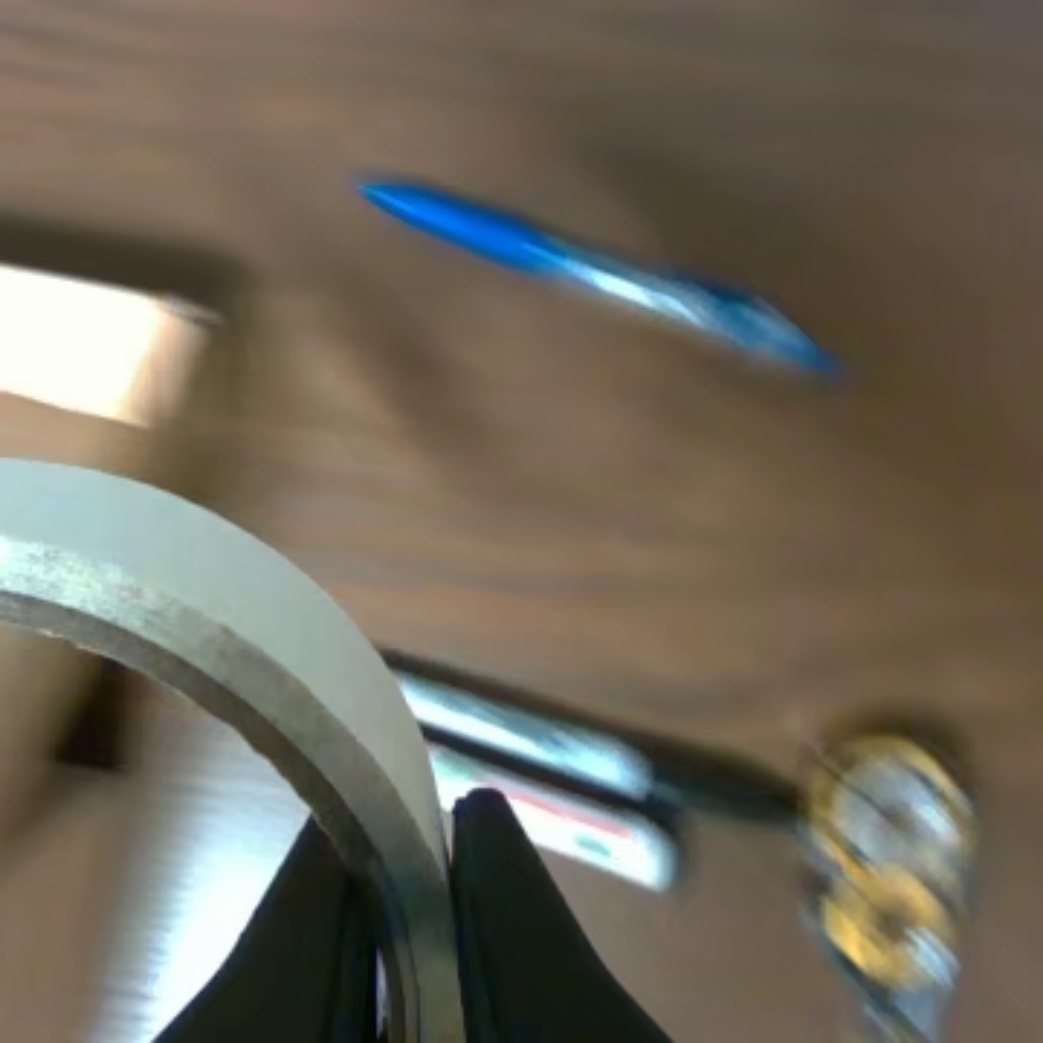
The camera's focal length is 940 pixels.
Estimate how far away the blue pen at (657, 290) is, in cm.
27.8
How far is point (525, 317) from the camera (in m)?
0.279
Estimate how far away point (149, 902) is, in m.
0.275
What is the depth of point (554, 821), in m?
0.258
